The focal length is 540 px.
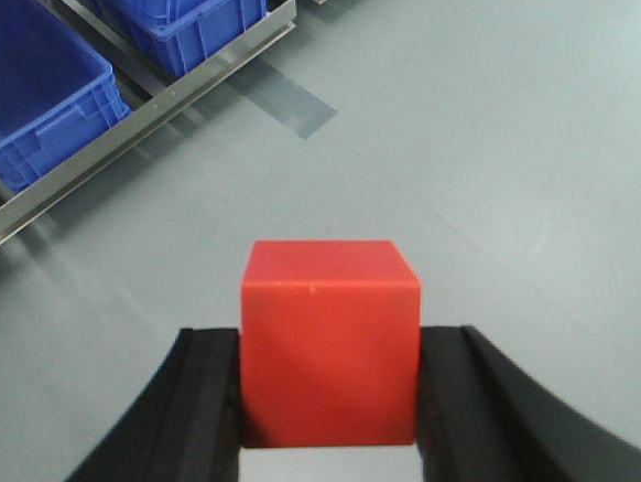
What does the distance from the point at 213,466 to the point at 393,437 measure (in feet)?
0.17

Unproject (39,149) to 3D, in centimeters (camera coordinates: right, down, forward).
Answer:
(-62.4, -20.4, 121.1)

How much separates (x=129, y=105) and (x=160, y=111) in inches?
3.10

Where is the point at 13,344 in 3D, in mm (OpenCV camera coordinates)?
(-687, 231, 1244)

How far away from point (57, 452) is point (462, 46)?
1465 mm

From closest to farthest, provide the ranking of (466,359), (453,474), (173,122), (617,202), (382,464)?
(453,474), (466,359), (382,464), (617,202), (173,122)

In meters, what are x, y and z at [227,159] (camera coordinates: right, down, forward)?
(-0.254, -0.223, 1.474)

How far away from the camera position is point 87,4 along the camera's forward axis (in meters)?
1.43

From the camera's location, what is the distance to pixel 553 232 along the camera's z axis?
1.25 meters

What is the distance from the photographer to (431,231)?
1.29 metres

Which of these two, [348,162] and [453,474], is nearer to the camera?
[453,474]

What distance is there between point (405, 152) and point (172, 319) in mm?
716

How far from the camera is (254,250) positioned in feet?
0.45

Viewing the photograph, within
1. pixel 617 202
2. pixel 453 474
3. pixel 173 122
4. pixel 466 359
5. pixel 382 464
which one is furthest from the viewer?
pixel 173 122

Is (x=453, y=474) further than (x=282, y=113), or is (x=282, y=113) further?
(x=282, y=113)

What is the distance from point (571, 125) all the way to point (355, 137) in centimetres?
56.2

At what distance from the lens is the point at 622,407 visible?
1053mm

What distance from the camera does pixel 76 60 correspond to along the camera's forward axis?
133.3 centimetres

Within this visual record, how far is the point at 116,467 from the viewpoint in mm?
86

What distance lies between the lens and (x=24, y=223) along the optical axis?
4.199 ft

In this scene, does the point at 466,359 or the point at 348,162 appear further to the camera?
the point at 348,162

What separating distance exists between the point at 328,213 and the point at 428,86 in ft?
1.68

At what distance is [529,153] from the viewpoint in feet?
4.53
